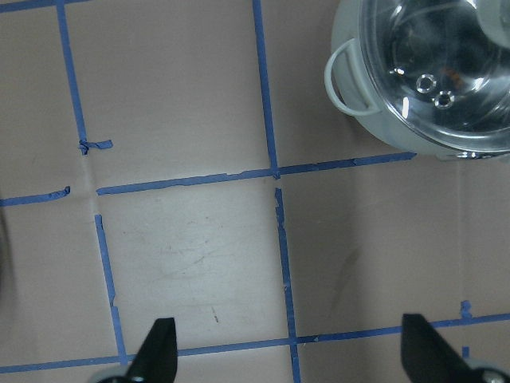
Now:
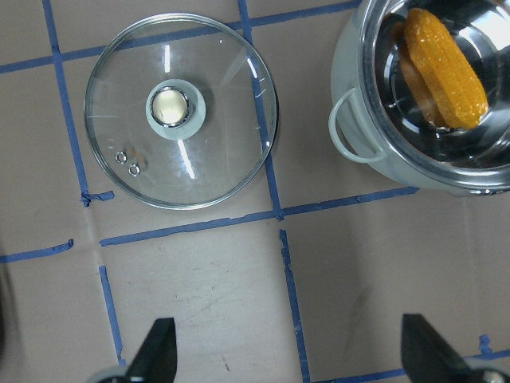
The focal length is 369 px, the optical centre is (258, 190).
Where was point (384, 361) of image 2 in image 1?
[368, 320]
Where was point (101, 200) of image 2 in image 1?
[99, 149]
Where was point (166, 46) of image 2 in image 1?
out of view
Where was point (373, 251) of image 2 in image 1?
[365, 214]
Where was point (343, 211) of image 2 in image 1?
[339, 172]
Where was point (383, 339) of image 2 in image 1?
[369, 299]
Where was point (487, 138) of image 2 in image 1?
[485, 105]
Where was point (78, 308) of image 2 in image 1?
[73, 254]
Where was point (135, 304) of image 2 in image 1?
[130, 253]
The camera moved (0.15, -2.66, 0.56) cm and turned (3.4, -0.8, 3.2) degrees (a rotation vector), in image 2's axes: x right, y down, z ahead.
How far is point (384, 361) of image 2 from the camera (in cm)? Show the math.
Match in image 1: (368, 320)
Lens distortion: small
Without the rotation = (368, 320) rotated by (-3.4, 0.8, -3.2) degrees = (384, 339)
Disparity in y = 339 − 361 = -22 px
Pixels from centre = 339 − 190 = 149 px
Depth = (focal length × move down − pixels from centre × move ahead) ÷ disparity = (369 × (-2.66) − 149 × 0.56) ÷ (-22) = (-981.54 − 83.44) ÷ (-22) = -1064.98 ÷ (-22) = 48.4 cm
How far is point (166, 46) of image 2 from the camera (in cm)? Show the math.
Match in image 1: out of view, so can't triangulate
Depth by eye ≈ 45.6 cm
